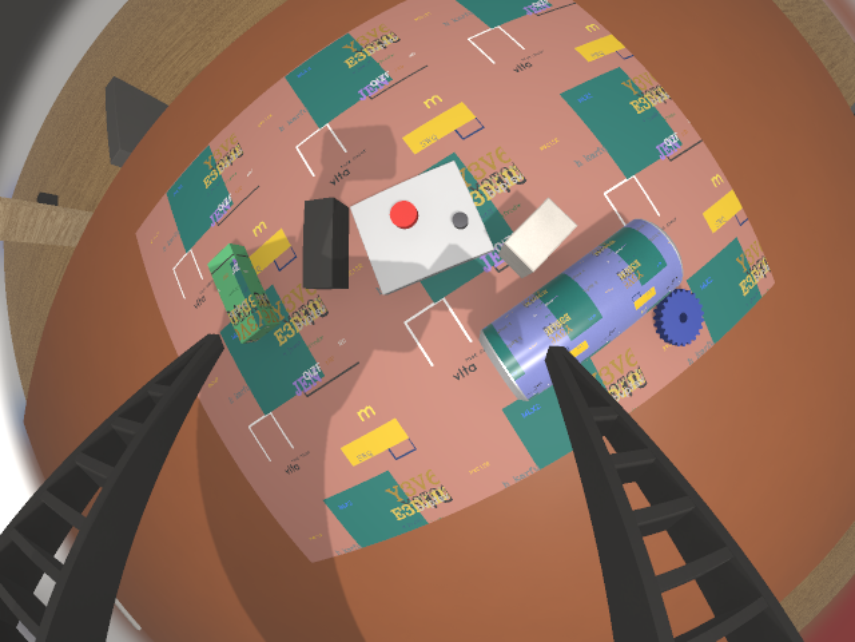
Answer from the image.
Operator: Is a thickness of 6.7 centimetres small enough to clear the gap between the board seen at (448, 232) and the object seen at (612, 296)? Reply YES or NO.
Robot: NO.
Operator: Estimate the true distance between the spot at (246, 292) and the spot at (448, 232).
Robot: 15.7 centimetres.
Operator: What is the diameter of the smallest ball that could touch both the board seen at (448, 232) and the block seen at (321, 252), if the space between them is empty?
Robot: 0.4 centimetres.
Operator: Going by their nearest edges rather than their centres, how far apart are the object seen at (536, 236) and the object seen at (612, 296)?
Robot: 1.1 centimetres.
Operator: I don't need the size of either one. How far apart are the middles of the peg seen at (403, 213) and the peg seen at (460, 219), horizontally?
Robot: 3.8 centimetres.
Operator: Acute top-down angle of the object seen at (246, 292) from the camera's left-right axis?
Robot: 59°.
